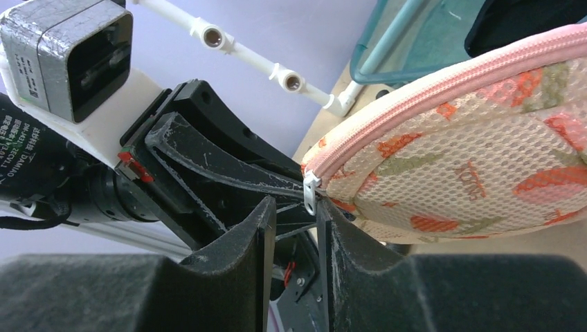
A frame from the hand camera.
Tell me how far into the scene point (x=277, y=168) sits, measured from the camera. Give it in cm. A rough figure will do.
around 18 cm
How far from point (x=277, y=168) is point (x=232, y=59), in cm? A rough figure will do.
around 58 cm
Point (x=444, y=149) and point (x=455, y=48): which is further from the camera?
point (x=455, y=48)
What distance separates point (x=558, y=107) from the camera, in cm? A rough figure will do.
around 10 cm
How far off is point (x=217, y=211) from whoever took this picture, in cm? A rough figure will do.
around 18 cm
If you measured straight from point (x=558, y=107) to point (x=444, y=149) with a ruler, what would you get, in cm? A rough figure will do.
around 4 cm
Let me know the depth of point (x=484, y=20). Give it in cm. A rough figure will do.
around 33 cm
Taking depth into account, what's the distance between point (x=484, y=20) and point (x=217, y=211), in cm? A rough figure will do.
around 35 cm
